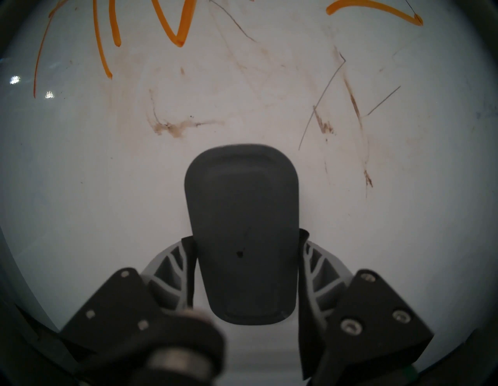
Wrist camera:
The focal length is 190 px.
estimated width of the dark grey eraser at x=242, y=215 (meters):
0.058
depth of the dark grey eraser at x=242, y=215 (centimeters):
9.4
